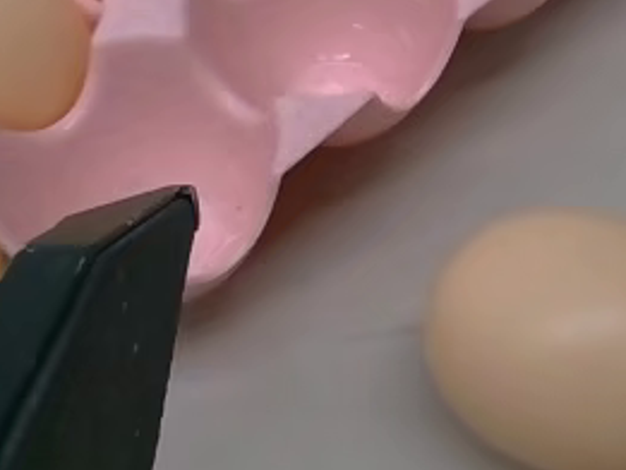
Can you tell how far the loose egg at (x=593, y=344) is from the camera (inches)? Just the number.
=> 4.8
Would you say the egg carton at (x=298, y=58) sits under 10 inches away from the camera? Answer yes or no.
=> Yes.
How much more distant from the viewpoint is point (x=363, y=351) than point (x=564, y=339) (inches)? Just the number.
=> 1.5
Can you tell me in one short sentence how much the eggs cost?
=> I can't tell what the eggs cost from this picture.
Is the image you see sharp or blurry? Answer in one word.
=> Blurry
Work out how far point (x=317, y=25) is from the camera's viewpoint. Give it in inches. Just the number.
=> 7.3
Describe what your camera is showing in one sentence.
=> A pink egg carton with some empty cups sits on a grey surface, with a tan egg lying outside it and a dark gripper finger at the lower left.
